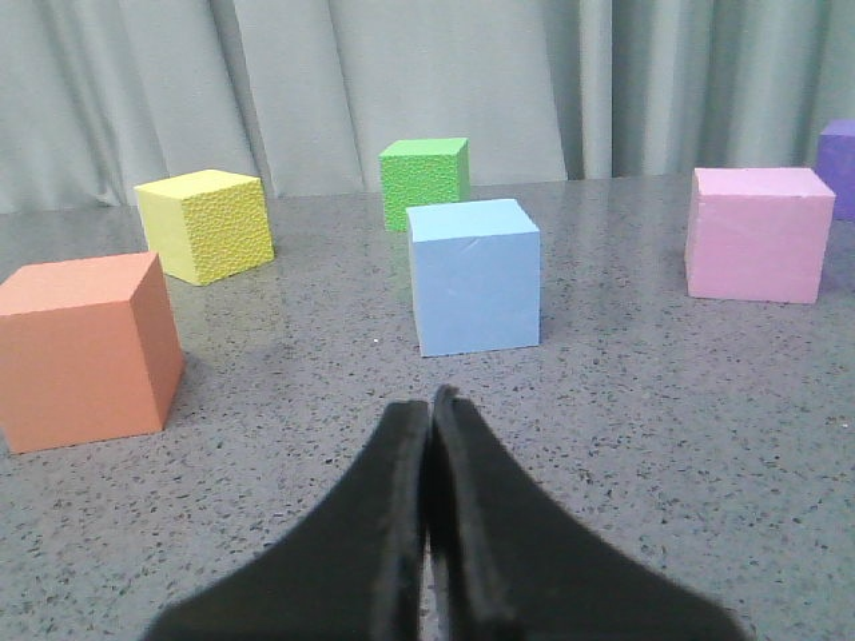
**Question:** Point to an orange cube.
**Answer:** column 82, row 349

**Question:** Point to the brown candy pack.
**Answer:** No brown candy pack in view, so I can't say.

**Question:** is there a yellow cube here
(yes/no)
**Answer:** Yes

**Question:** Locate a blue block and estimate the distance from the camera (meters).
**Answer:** column 474, row 275, 0.31 meters

